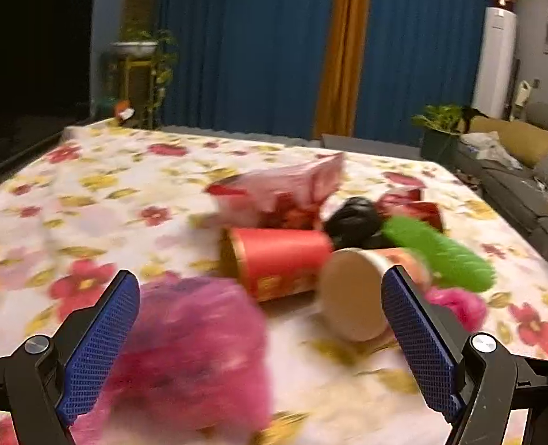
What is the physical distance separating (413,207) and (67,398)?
355 millimetres

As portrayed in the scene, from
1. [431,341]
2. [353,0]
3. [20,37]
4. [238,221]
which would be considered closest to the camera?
[431,341]

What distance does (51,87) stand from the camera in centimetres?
130.7

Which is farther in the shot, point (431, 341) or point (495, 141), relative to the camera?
point (495, 141)

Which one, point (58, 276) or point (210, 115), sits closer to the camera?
point (58, 276)

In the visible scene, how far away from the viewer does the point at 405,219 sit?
12.30 inches

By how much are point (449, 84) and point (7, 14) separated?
3.56m

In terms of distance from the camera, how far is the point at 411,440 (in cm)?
18.2

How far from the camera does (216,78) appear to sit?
3.06 metres

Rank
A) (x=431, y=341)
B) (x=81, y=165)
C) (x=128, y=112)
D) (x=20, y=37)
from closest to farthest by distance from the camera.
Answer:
(x=431, y=341), (x=81, y=165), (x=20, y=37), (x=128, y=112)

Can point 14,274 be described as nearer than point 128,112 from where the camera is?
Yes

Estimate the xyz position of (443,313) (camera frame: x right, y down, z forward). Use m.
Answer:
(0.046, 0.026, 0.086)

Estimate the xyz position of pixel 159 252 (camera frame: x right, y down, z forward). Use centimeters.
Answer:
(-11.2, 3.1, 33.4)

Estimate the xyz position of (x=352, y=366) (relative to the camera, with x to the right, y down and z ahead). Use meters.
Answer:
(0.058, 0.107, 0.239)

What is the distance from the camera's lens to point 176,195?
0.45 metres

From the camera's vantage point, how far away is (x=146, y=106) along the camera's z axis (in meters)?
2.17

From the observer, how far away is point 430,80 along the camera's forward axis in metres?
3.00

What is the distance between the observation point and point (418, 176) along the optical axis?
0.62 meters

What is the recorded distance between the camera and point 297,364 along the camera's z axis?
23.7 cm

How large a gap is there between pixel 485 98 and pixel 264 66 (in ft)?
7.18

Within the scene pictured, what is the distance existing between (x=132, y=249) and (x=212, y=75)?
3.09 meters

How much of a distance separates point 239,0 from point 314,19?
0.72 meters

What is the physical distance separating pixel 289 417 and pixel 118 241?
242 millimetres
